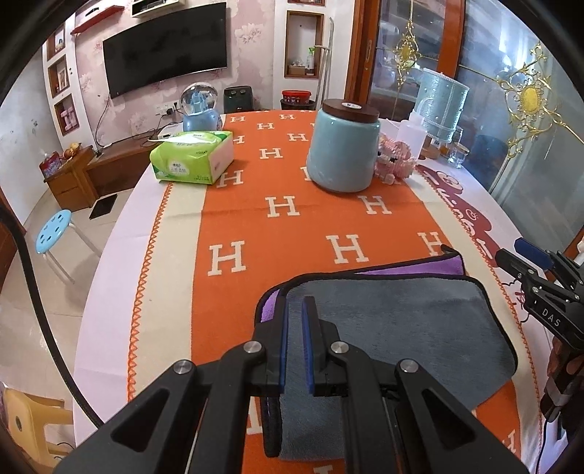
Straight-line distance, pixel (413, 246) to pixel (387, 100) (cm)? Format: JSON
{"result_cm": 129.4}
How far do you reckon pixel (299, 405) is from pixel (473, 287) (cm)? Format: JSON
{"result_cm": 26.8}
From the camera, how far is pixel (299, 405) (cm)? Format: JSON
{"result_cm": 14.6}
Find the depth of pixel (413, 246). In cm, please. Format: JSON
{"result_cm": 29.1}
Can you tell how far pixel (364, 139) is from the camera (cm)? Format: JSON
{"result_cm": 28.2}
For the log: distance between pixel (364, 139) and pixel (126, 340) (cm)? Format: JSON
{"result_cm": 39.8}
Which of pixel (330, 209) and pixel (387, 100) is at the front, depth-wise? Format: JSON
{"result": "pixel (330, 209)"}
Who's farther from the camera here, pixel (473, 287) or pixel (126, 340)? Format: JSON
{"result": "pixel (473, 287)"}
